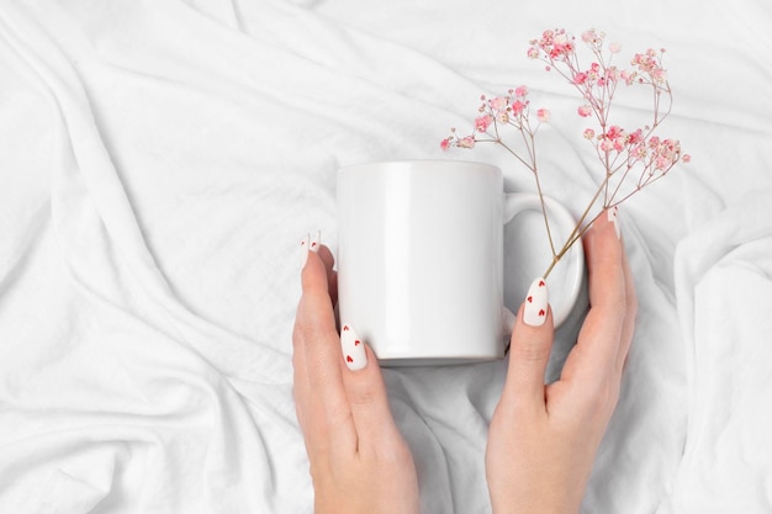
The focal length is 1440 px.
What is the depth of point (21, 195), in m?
0.799
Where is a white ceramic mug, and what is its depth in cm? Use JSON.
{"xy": [438, 259], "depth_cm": 69.8}
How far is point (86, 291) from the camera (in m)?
0.790
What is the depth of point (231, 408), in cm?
78.7
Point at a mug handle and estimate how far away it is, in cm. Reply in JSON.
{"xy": [567, 260], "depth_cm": 79.4}
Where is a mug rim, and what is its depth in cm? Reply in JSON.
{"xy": [416, 163], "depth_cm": 69.6}
